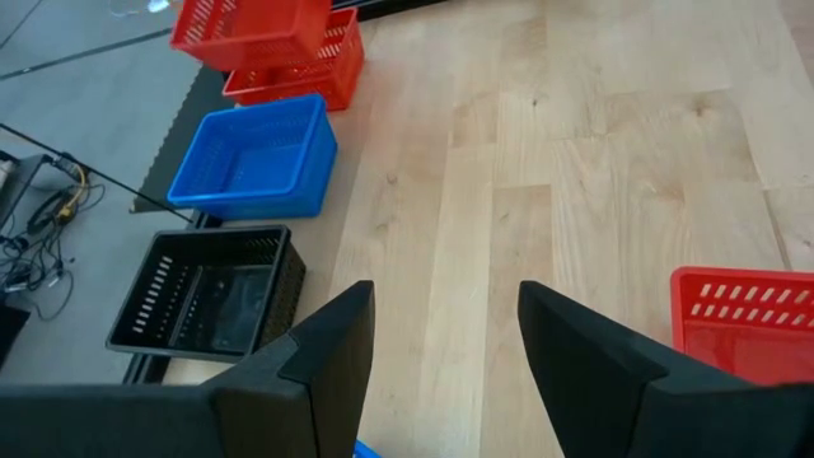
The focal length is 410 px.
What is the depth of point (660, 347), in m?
0.068
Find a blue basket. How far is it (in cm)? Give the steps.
Location: (252, 176)
Endpoints: (183, 161), (334, 155)
Size in the image = √((334 - 183)² + (161 - 155)²) = 151 px
Actual size ≈ 15.4 cm
Depth = focal length × actual size / size in the image = 410 × 15.4 / 151 = 41.8 cm
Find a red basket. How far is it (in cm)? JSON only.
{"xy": [286, 82], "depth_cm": 45.4}
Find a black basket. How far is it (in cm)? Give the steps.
Location: (210, 305)
Endpoints: (130, 293), (299, 293)
Size in the image = 299 - 130 = 169 px
Actual size ≈ 14.7 cm
Depth = focal length × actual size / size in the image = 410 × 14.7 / 169 = 35.7 cm
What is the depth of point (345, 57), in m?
0.454
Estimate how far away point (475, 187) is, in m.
0.366
